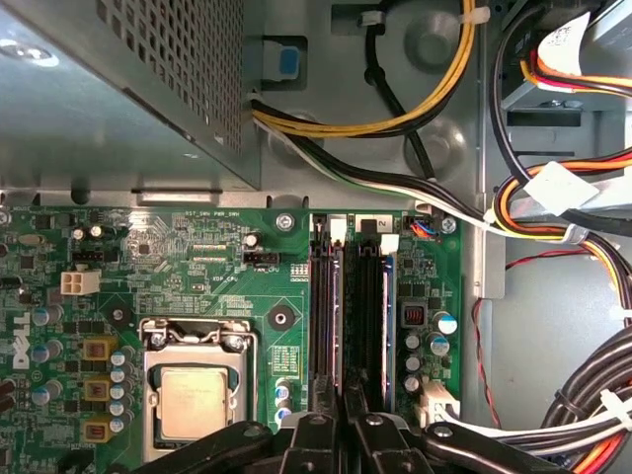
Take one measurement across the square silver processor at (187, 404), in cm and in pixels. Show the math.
Real size ≈ 3.0 cm
Opposite edges: (159, 404), (226, 404)
Size in pixels = 226 - 159 = 67 px
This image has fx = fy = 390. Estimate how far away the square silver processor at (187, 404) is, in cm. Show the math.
Distance from the camera = focal length * real size / size in pixels = 390 * 3.0 / 67 = 17.5 cm
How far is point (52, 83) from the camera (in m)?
0.06
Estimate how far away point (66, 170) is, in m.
0.14
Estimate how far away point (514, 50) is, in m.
0.15
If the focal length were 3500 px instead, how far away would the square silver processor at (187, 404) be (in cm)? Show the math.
Distance from the camera = focal length * real size / size in pixels = 3500 * 3.0 / 67 = 156.7 cm
